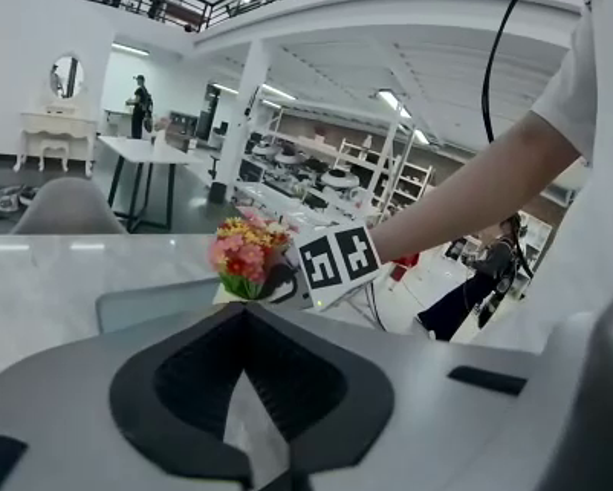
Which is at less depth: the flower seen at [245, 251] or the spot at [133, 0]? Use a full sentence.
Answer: Looking at the flower seen at [245, 251] and the spot at [133, 0], the camera sits closer to the flower seen at [245, 251].
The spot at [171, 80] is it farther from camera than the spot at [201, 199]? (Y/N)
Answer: Y
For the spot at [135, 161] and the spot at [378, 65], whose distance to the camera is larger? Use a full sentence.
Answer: Out of the spot at [135, 161] and the spot at [378, 65], the one further from the camera is the spot at [378, 65].
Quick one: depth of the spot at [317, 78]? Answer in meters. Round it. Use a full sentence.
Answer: Along the camera's viewing axis, the spot at [317, 78] is 4.0 m out.
